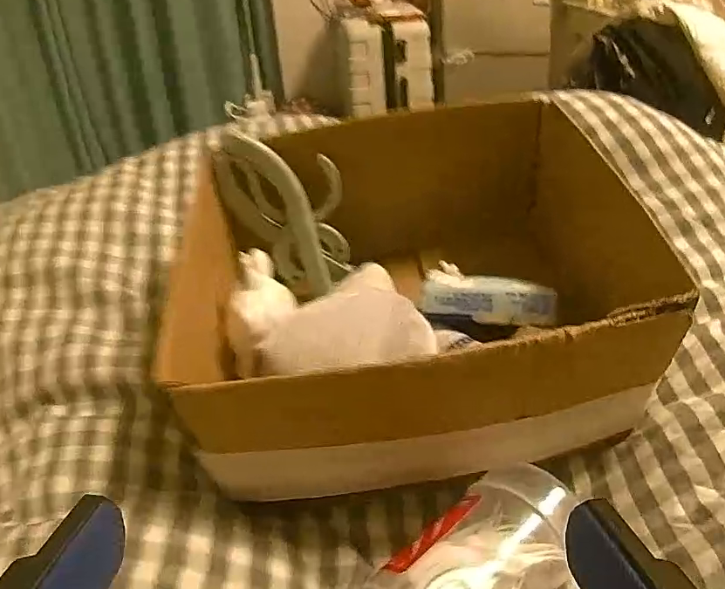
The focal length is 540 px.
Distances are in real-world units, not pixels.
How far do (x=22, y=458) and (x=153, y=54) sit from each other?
2030mm

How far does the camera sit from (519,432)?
0.21m

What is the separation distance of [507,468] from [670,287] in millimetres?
108

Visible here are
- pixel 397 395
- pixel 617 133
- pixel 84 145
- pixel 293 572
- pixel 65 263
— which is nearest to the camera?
pixel 397 395

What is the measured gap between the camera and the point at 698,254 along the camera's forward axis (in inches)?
11.96

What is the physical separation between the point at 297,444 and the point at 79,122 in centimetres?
217.0

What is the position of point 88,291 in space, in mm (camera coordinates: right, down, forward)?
(-176, -5, 315)

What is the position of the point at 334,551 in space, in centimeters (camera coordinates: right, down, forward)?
(-1.3, 12.1, 23.4)

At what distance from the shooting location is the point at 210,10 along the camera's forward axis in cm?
183.0

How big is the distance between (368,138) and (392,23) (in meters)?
1.43

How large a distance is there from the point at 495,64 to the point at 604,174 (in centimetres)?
164.7

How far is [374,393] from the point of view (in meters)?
0.19

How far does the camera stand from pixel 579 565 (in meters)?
0.10

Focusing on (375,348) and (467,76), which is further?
(467,76)

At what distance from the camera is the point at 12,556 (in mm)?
173

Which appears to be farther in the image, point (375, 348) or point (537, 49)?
point (537, 49)

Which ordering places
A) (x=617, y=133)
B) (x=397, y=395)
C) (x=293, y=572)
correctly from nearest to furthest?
1. (x=397, y=395)
2. (x=293, y=572)
3. (x=617, y=133)

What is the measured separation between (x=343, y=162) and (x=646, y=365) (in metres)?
0.21

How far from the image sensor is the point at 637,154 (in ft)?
1.16

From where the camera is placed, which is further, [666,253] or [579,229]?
[579,229]

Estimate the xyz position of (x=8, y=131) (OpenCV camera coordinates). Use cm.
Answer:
(-114.6, -56.8, 142.8)

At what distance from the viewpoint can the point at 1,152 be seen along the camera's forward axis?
1.38 m

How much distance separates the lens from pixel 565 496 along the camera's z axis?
207 millimetres
